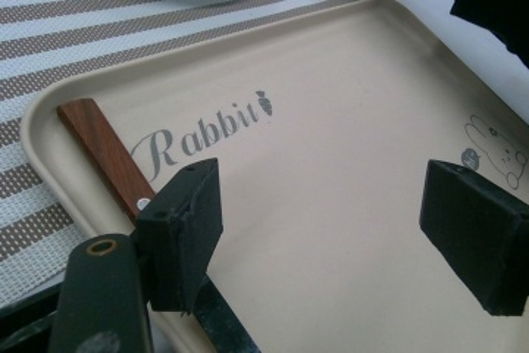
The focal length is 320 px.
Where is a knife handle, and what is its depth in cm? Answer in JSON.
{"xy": [80, 113], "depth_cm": 14.2}
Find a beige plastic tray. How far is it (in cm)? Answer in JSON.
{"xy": [335, 280], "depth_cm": 16.5}
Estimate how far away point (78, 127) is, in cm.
13.8
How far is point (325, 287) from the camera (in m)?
0.16
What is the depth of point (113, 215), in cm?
13.6
